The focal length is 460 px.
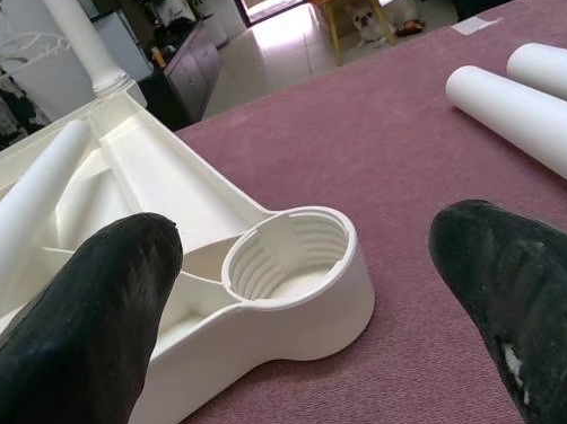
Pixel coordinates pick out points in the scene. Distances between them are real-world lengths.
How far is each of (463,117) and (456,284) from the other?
0.727 ft

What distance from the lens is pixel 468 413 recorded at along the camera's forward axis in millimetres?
152

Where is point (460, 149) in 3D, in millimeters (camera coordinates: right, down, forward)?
(102, -37, 264)

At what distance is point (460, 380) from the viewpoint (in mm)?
161

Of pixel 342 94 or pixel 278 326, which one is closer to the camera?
pixel 278 326

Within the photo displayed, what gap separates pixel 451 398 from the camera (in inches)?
6.19

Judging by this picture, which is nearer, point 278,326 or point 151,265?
point 151,265

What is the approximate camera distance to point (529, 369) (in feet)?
0.236

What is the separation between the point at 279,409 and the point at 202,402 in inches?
1.17

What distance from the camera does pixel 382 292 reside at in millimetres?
203

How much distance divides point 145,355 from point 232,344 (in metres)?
0.097

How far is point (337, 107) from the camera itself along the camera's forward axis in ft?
1.218

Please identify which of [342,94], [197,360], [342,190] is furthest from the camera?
[342,94]

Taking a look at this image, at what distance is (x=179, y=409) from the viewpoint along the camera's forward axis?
0.568ft

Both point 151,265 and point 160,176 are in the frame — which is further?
point 160,176

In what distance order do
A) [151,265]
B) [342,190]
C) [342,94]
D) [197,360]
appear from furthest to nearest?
[342,94]
[342,190]
[197,360]
[151,265]

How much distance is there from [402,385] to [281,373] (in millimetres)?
49

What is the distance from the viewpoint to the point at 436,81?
340 mm

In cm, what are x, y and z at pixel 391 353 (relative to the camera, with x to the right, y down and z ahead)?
(4.1, 5.4, 17.9)

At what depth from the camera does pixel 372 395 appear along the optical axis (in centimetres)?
16.9

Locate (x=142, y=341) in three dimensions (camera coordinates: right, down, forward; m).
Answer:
(-0.023, 0.021, 0.075)

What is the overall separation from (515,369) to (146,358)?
61 millimetres

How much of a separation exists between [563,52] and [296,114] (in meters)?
0.203
